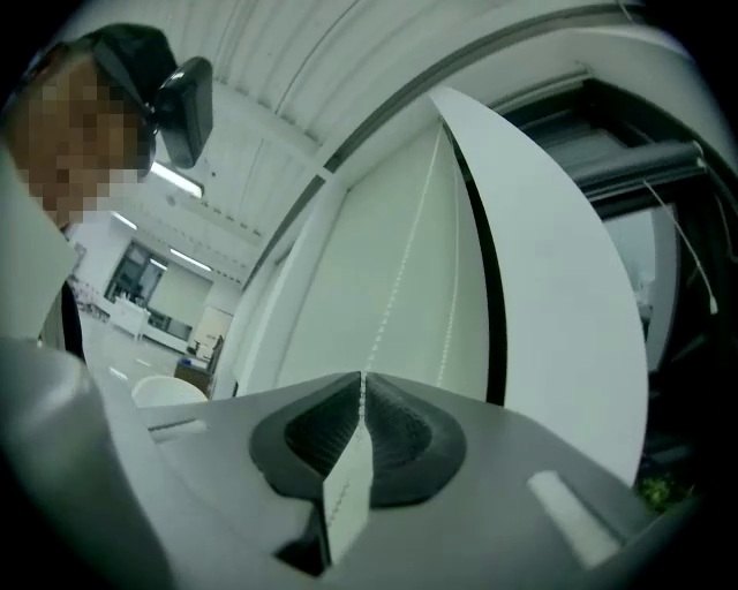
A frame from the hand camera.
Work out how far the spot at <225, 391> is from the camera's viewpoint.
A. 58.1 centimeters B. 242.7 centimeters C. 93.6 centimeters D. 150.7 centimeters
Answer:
D
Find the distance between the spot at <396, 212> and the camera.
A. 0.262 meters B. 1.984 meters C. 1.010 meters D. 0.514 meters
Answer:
D
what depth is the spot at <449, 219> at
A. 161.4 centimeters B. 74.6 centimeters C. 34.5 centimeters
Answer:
C
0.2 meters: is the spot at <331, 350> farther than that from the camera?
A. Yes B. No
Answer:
A
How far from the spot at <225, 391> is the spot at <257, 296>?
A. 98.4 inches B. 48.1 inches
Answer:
B
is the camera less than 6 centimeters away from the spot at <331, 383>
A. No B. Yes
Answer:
A
